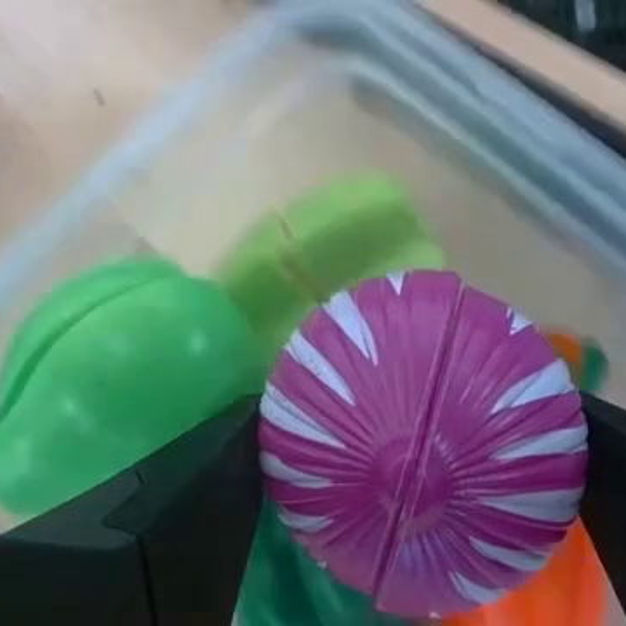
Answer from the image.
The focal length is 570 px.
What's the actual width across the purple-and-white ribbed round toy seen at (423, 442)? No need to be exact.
Around 53 millimetres.
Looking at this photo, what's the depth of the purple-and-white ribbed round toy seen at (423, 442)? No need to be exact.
Around 84 millimetres.
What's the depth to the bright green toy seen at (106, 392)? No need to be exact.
Around 105 millimetres.
